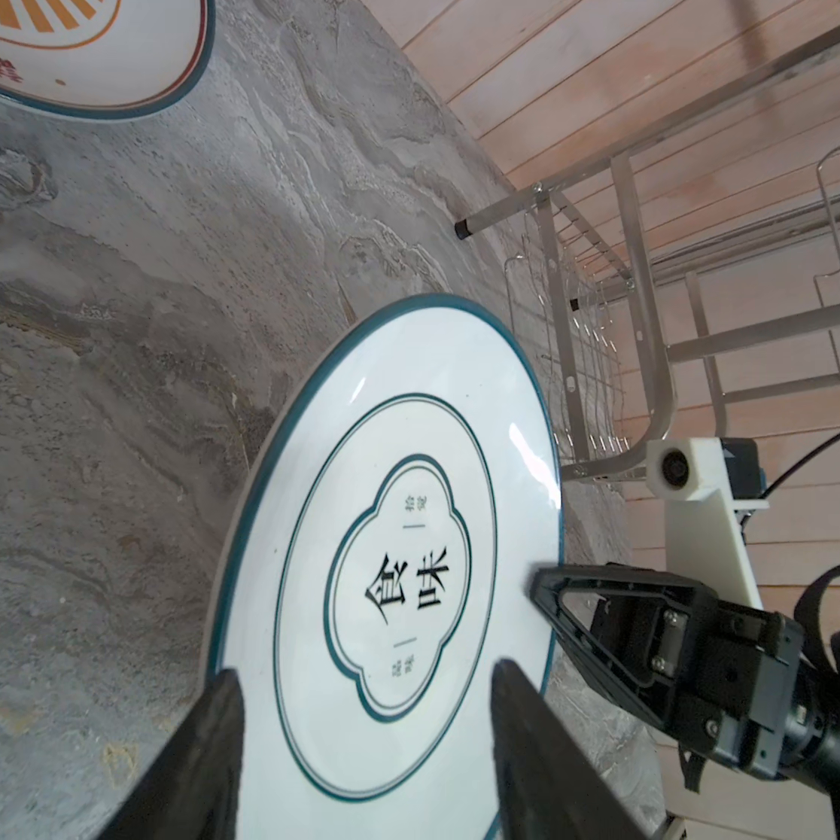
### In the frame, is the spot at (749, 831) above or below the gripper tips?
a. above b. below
b

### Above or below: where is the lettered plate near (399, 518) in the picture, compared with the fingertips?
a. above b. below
a

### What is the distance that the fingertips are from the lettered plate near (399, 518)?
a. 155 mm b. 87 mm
b

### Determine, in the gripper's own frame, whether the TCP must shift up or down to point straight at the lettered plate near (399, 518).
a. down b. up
a

